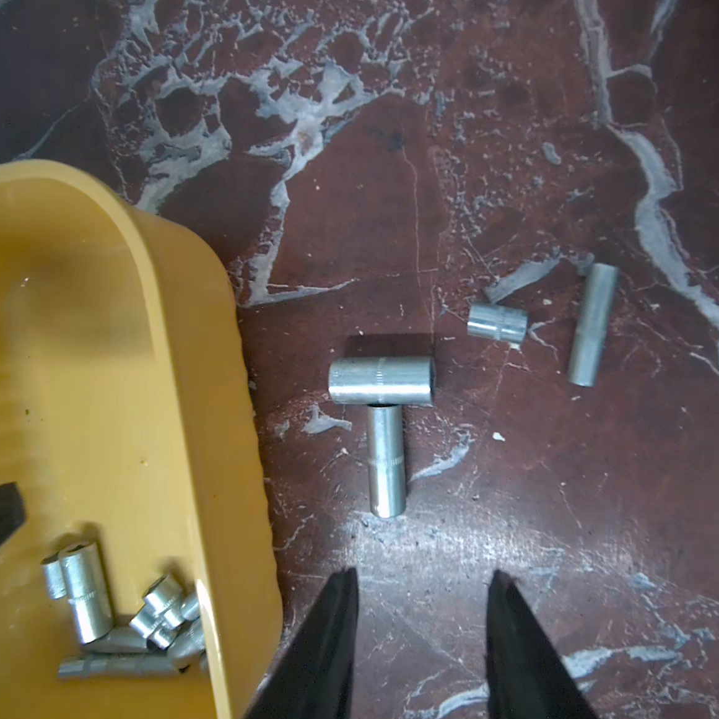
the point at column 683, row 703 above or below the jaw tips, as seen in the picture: Below.
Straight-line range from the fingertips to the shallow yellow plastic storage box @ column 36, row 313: 0.26 m.
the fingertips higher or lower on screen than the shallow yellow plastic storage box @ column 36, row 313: Lower.
